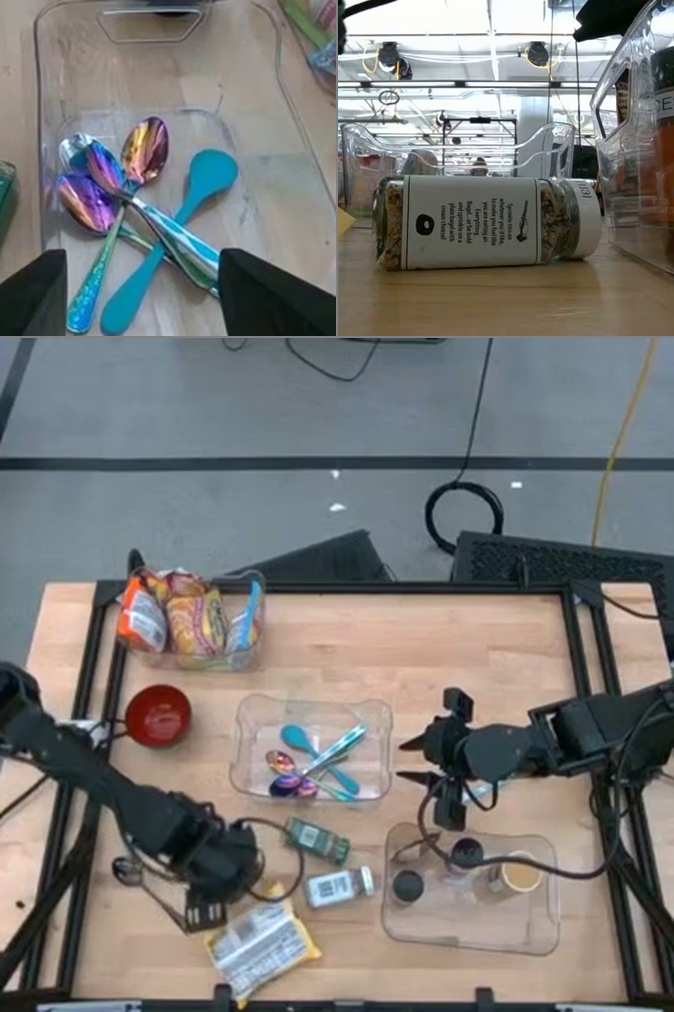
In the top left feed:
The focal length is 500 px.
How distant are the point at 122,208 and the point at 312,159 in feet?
0.55

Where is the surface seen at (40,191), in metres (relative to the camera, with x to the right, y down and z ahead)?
(-0.098, 0.018, 0.368)

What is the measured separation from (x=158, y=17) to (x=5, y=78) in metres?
0.17

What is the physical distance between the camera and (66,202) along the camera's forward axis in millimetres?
342

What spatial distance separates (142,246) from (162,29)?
24.3 cm

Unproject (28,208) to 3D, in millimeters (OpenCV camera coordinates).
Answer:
(-105, 30, 358)

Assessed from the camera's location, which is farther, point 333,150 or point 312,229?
point 333,150

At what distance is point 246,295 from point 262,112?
372mm

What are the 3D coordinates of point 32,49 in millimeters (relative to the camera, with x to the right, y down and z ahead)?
(-128, -112, 458)

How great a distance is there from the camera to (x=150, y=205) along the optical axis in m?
0.38

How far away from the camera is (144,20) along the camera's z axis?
503 mm

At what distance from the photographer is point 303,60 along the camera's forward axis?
0.50 metres

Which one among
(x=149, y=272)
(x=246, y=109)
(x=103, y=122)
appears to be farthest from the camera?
(x=246, y=109)

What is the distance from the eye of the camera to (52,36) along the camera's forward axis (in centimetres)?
47.2

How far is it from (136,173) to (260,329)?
0.29 metres

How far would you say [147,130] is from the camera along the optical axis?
38.6 centimetres

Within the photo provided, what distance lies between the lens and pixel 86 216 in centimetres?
34.1

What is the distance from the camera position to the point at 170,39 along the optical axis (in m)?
0.49

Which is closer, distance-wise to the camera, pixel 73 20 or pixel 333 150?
pixel 333 150

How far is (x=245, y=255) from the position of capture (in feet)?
0.33

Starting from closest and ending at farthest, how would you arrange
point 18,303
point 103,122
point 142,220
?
point 18,303 → point 142,220 → point 103,122

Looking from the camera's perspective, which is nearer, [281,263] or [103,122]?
[281,263]
